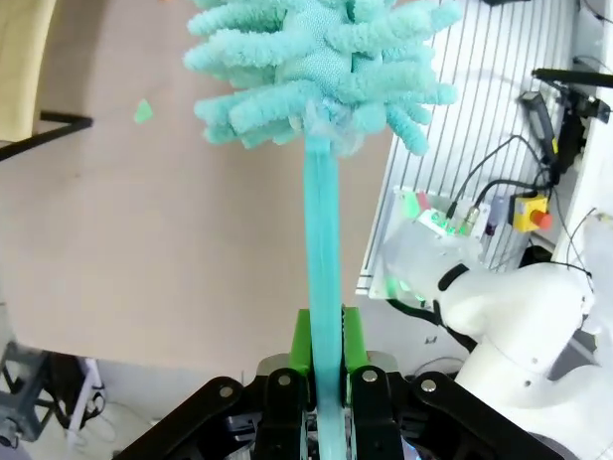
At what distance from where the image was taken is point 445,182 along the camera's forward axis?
687mm

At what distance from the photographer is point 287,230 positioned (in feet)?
1.681

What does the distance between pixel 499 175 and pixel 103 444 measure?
6.427 ft

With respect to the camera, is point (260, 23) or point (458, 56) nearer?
point (260, 23)

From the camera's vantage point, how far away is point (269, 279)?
537 millimetres

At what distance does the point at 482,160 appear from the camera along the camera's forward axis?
683 mm

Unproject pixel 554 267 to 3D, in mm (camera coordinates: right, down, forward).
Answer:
(318, 47, 383)

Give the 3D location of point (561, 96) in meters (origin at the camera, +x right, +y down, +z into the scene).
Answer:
(0.584, -0.308, 0.639)

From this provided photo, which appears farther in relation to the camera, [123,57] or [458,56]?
[458,56]

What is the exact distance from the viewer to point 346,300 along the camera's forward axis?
0.571 m

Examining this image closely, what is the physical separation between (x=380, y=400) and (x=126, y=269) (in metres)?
0.488

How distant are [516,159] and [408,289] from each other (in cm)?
38.1

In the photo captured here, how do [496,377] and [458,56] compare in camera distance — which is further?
[458,56]

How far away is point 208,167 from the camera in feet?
1.498

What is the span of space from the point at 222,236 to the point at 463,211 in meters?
0.477

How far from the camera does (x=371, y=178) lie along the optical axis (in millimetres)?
505

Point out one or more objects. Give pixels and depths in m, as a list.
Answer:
- duster handle (325,282): 0.108 m

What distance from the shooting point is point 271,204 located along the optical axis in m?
0.493
